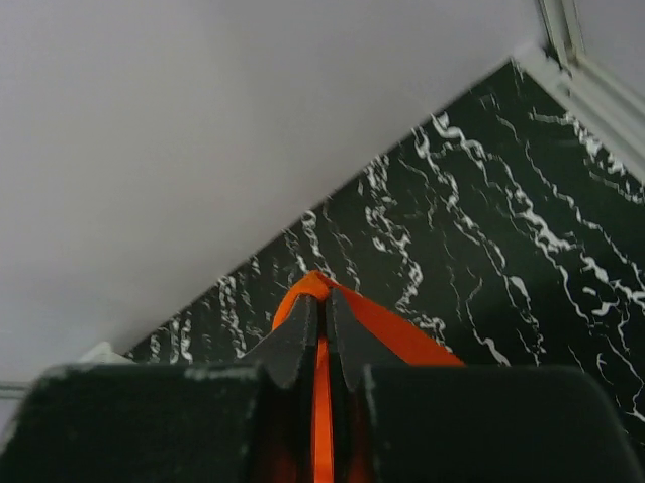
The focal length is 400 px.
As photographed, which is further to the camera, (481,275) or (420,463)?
(481,275)

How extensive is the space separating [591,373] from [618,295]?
0.078 meters

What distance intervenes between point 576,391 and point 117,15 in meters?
0.473

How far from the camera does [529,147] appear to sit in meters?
0.471

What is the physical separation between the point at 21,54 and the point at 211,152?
216 mm

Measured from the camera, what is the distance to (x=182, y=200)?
588 mm

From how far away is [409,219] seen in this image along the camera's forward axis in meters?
0.543

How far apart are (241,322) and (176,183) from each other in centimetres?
26.6

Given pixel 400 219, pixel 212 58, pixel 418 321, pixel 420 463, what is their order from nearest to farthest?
pixel 420 463, pixel 212 58, pixel 418 321, pixel 400 219

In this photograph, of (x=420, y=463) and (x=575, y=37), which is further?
(x=575, y=37)

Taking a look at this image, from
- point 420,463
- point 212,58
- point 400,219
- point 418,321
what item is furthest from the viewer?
point 400,219

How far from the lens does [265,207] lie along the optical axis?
0.646 m

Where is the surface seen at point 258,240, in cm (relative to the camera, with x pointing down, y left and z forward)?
(-0.1, 11.4, 70.8)

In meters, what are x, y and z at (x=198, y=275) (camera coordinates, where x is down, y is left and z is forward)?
(0.063, 0.231, 0.741)

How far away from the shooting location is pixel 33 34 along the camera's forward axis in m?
0.377

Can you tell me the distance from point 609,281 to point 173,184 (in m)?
0.535

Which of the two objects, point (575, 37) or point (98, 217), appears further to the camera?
point (98, 217)

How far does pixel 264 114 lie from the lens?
0.511 metres

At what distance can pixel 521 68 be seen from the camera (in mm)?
515

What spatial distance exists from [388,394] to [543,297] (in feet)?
1.438

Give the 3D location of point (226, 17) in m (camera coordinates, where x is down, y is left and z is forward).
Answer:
(-0.232, 0.099, 0.409)

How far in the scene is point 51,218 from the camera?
1.801ft

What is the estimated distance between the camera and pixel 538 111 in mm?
479
